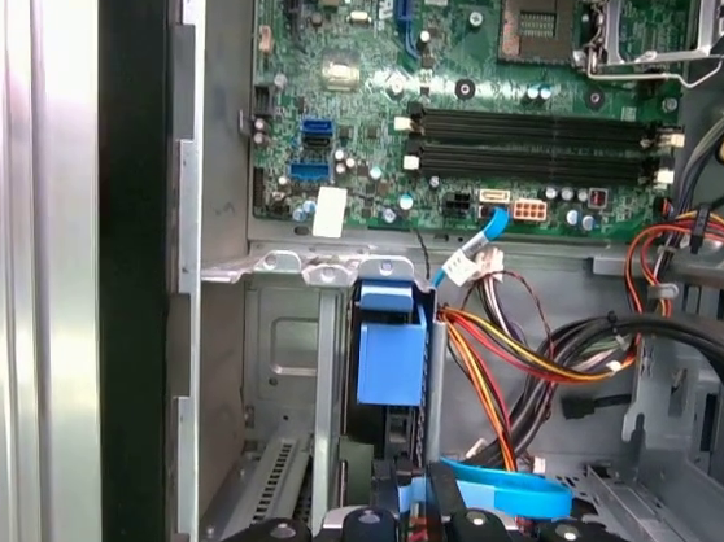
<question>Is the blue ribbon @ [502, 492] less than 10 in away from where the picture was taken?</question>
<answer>yep</answer>
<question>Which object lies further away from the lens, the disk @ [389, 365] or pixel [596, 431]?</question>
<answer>pixel [596, 431]</answer>
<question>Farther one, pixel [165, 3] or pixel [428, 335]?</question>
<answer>pixel [428, 335]</answer>
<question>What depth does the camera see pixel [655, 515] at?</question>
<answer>10.8 in</answer>
